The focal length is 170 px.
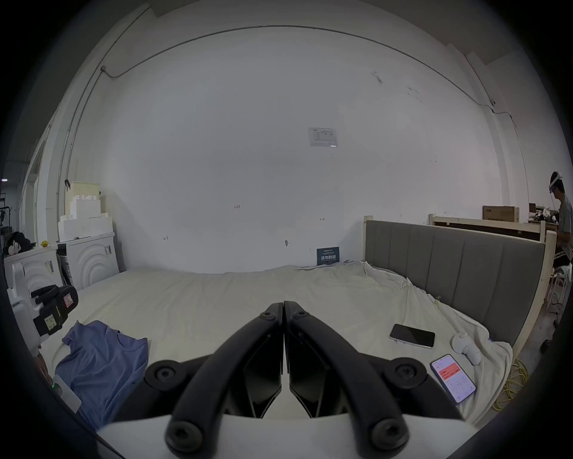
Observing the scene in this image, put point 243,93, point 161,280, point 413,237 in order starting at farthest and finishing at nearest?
1. point 243,93
2. point 161,280
3. point 413,237

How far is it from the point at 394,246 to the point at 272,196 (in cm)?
85.4

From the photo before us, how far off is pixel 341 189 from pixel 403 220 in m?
0.666

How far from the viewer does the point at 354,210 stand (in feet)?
4.034

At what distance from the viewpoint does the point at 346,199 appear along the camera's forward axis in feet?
3.998

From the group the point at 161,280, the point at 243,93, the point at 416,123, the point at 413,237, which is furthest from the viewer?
the point at 416,123

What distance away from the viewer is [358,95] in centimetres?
112.9

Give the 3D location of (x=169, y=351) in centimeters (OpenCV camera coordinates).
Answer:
(-36.1, 37.3, 34.7)

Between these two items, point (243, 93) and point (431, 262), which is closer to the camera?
point (431, 262)

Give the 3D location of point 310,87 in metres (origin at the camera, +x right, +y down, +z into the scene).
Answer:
(0.201, -1.209, 1.104)

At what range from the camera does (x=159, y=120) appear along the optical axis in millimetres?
1033

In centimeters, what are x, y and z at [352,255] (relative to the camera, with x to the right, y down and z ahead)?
(51.5, 19.6, 125.8)

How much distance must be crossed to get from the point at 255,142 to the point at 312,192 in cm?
56.6

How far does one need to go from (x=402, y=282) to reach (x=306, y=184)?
883 mm

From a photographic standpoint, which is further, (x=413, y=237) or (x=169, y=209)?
(x=169, y=209)

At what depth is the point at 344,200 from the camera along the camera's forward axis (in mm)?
1219

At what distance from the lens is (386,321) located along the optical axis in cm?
46.1

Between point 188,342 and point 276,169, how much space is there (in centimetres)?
112.4

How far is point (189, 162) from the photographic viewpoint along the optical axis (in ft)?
3.636

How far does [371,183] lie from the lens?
1.218 meters

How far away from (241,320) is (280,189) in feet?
2.917

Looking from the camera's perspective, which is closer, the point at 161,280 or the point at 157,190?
the point at 161,280

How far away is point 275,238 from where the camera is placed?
1208 mm
